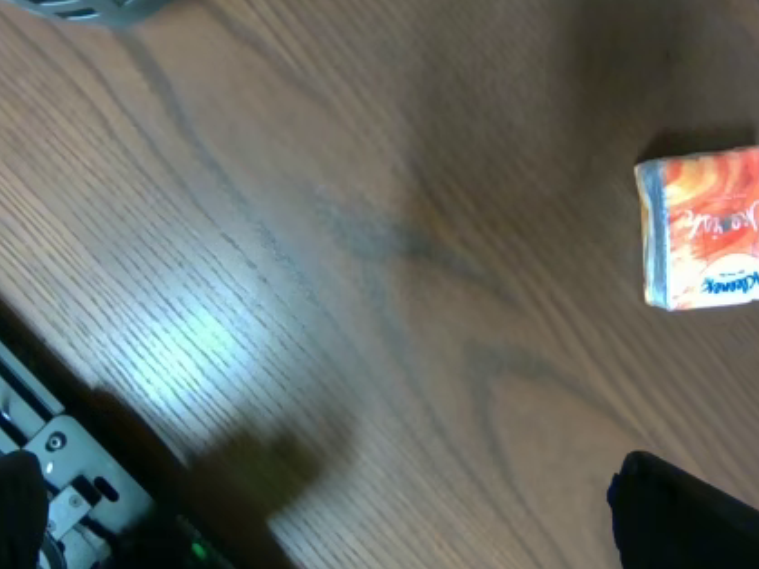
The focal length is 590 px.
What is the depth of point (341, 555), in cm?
32.4
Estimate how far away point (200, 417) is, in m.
0.323
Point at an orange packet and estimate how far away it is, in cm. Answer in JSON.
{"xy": [703, 191], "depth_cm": 26.9}
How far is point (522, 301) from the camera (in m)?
0.310
